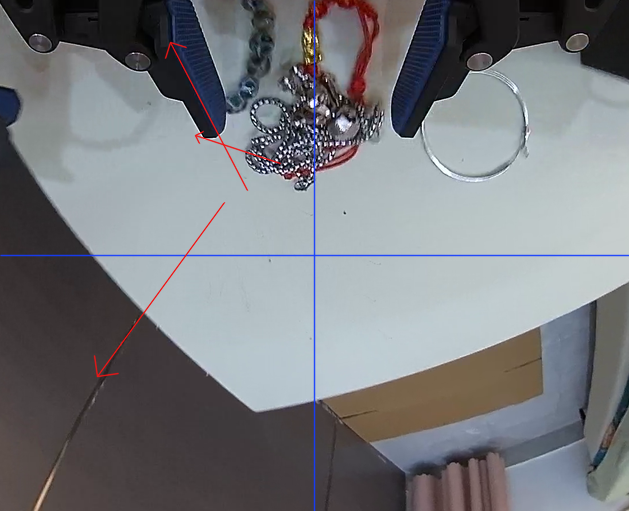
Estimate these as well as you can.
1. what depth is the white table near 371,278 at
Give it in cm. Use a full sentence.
Looking through the camera, the white table near 371,278 is about 18.7 centimeters away.
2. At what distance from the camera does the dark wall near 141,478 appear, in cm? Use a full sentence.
The z-distance from the camera to the dark wall near 141,478 is 45.8 centimeters.
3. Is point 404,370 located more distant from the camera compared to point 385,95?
Yes
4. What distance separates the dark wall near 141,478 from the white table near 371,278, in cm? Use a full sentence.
The white table near 371,278 lies at a distance from the dark wall near 141,478 of about 55.9 centimeters.
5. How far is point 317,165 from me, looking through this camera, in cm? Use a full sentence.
The distance from the camera to point 317,165 is 15.2 centimeters.
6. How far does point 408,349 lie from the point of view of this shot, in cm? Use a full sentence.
From the viewpoint of this photo, point 408,349 is 21.8 centimeters away.
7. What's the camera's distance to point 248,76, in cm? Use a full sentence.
The distance between the camera and point 248,76 comes out to 13.2 centimeters.
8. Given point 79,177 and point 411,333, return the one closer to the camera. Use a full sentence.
Between point 411,333 and point 79,177, the nearer to the camera turns out to be point 79,177.
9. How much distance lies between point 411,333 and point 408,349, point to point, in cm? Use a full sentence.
In the real scene, point 411,333 and point 408,349 are separated by 1.6 centimeters, point to point.
